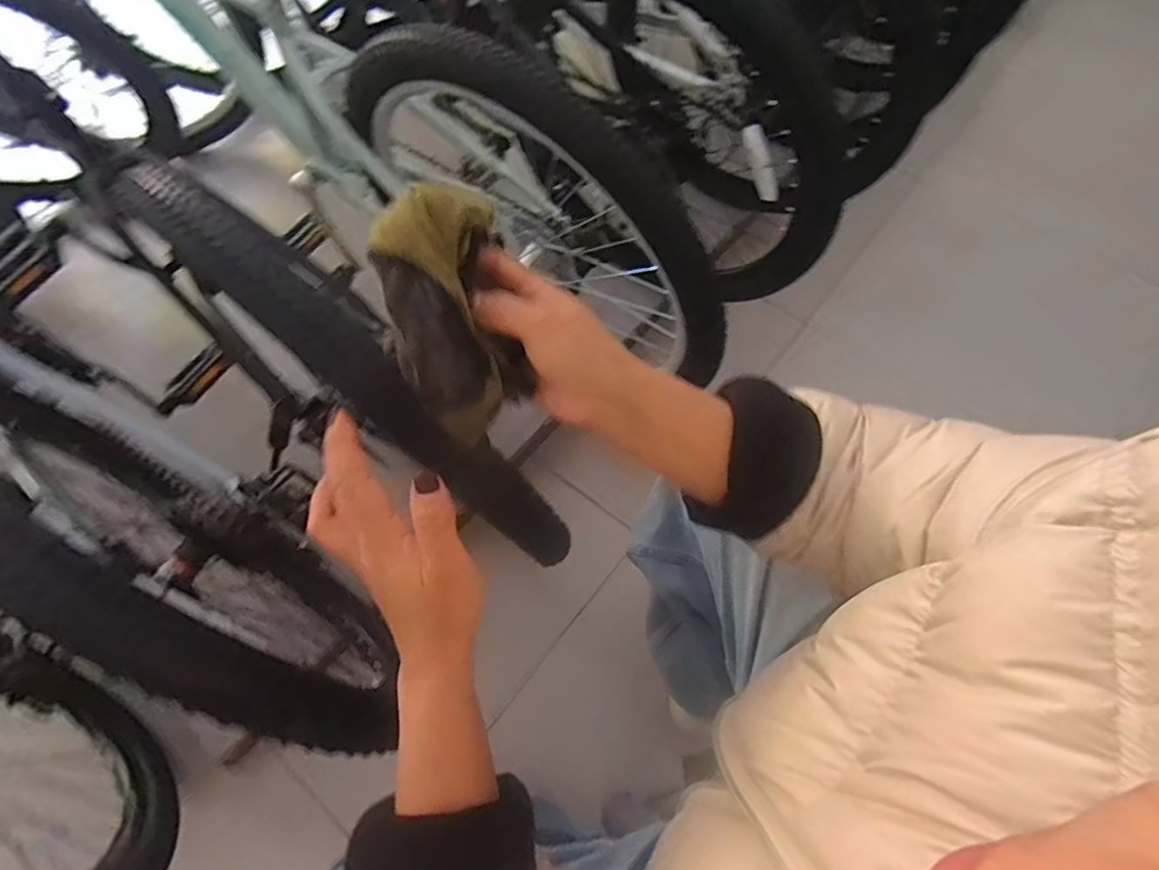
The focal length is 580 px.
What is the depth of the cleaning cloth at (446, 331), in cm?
35.1
